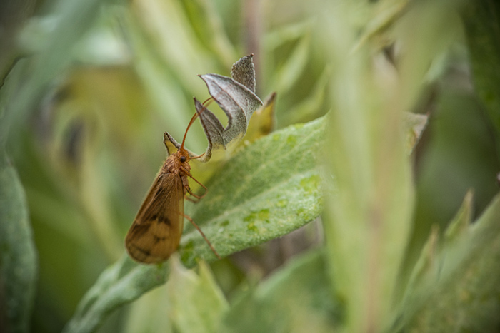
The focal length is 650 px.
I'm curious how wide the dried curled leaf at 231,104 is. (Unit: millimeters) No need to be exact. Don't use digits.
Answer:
eight millimetres
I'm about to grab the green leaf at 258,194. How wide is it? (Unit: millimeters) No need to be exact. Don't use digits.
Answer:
fourteen millimetres
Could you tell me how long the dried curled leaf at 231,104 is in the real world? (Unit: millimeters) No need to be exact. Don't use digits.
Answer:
sixteen millimetres
